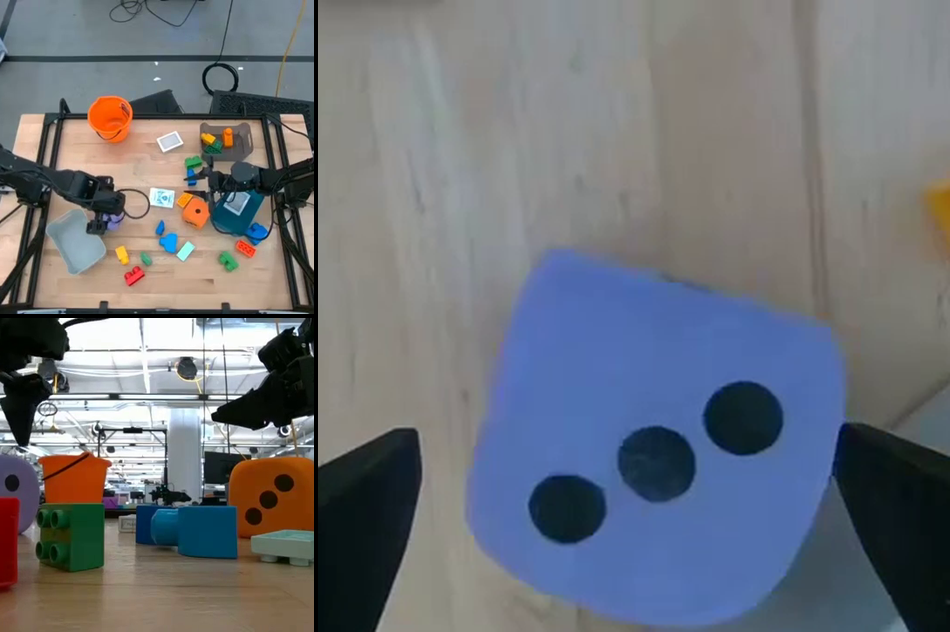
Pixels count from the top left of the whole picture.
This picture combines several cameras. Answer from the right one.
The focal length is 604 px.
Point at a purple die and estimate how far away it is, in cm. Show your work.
Pixel: (655, 462)
Opposite edges: (489, 404), (818, 499)
Size in the image = sqrt((818 - 489)^2 + (499 - 404)^2) = 342 px
Physical size: about 7.4 cm
Depth = focal length * physical size / size in the image = 604 * 7.4 / 342 = 13.1 cm
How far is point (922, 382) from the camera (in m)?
0.203
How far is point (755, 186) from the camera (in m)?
0.196
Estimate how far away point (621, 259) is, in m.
0.203
